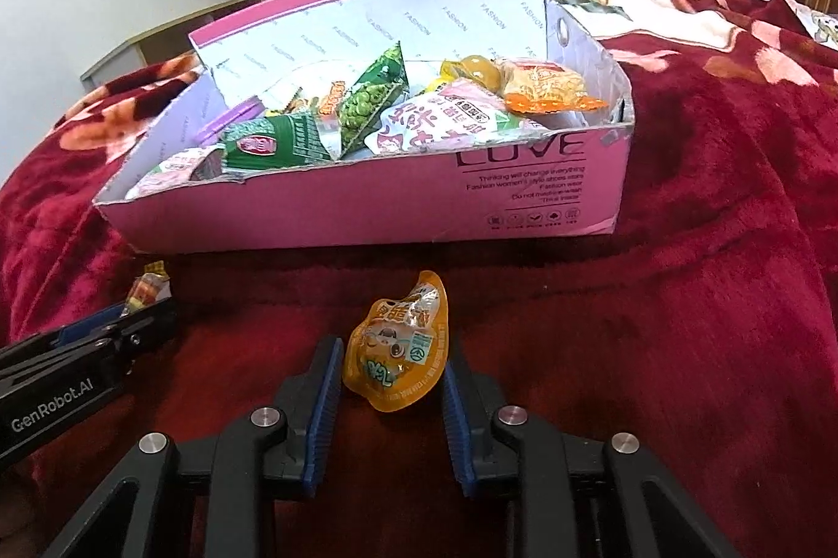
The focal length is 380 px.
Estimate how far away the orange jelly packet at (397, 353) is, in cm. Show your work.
Physical span ≈ 4.1 cm
Opposite edges: (365, 397), (444, 289)
Span in the image = √((444 − 365)² + (397 − 289)²) = 134 px
Distance from the camera = focal length × physical span / span in the image = 380 × 4.1 / 134 = 11.6 cm
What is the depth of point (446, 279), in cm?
14.6
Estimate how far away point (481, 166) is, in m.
0.12
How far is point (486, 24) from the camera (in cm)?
22.1
